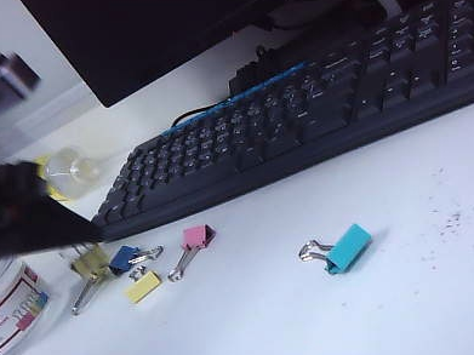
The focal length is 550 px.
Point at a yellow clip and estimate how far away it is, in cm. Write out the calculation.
Location: (149, 281)
Edges: (128, 298), (156, 275)
Apparent span = sqrt((156 - 128)**2 + (298 - 275)**2) = 36 px
Actual span ~ 2.6 cm
Distance from the camera = focal length * actual span / apparent span = 550 * 2.6 / 36 = 39.7 cm
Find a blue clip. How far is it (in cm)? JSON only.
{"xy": [341, 256], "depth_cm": 28.4}
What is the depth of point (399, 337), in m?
0.235
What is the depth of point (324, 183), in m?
0.377
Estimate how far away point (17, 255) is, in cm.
38.1
